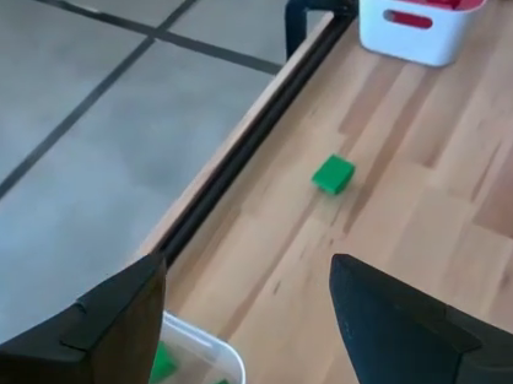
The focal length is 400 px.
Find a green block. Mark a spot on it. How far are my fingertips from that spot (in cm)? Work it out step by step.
Where the fingertips would meet: pixel (255, 274), depth ~ 11.0 cm
Green block: pixel (333, 174), depth ~ 42.2 cm
Ahead = object depth - fingertip depth = 42.2 - 11.0 = 31.2 cm
Right of the fingertips ~ 11.1 cm
Down from the fingertips ~ -5.1 cm
Total distance = sqrt(ahead**2 + right**2 + down**2) = sqrt(31.2**2 + 11.1**2 + (-5.1)**2) = 33.5 cm
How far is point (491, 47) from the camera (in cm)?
49.5
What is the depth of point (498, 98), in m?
0.454
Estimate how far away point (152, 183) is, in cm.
161.3
